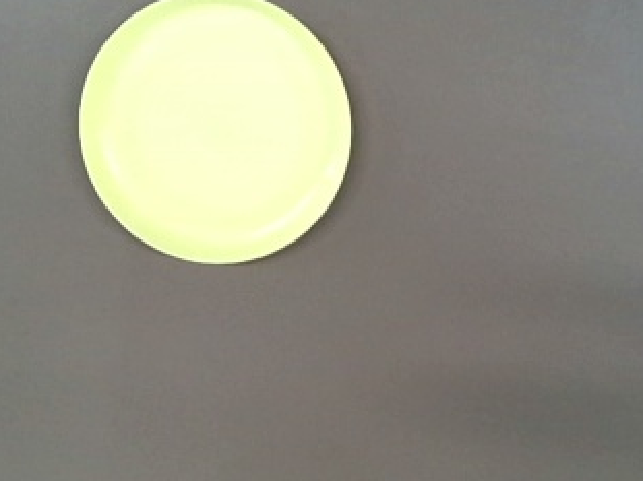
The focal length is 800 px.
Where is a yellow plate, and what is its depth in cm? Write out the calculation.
Position in the image: (216, 106)
Edges: (79, 126), (350, 126)
Size in the image = 350 - 79 = 271 px
True size ≈ 18.6 cm
Depth = focal length × true size / size in the image = 800 × 18.6 / 271 = 54.9 cm
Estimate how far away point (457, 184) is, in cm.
57.2
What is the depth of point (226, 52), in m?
0.548
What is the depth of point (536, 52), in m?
0.553
